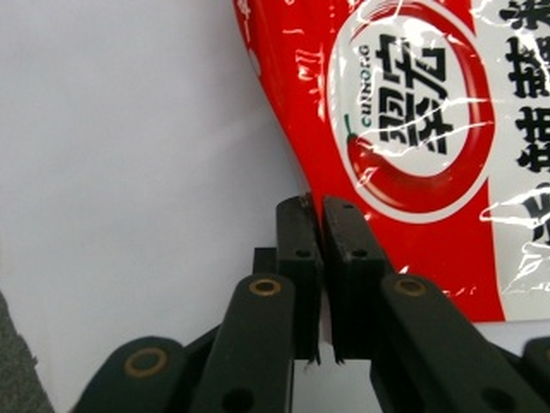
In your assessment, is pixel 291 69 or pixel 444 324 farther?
pixel 291 69

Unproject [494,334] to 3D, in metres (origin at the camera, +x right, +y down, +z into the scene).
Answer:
(0.074, 0.044, 0.126)

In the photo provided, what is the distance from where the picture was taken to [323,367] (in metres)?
0.12

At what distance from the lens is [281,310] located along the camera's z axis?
0.07 m

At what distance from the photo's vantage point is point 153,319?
0.395ft

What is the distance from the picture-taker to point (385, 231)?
0.420 ft

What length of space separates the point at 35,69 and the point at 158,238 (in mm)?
77

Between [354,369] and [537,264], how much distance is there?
0.238 ft

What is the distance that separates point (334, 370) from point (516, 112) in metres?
0.11

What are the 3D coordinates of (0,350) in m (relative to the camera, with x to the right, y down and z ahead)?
(-0.641, 0.336, 0.865)

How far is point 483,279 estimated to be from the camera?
12.7 cm

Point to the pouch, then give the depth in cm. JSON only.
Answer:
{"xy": [461, 147], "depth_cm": 13.3}

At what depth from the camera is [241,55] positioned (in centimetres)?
14.0

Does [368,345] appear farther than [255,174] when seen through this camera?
No

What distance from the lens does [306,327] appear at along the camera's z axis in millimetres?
80

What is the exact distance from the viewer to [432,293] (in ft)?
0.23

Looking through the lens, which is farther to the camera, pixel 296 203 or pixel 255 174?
pixel 255 174

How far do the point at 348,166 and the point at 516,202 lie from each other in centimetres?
6.1
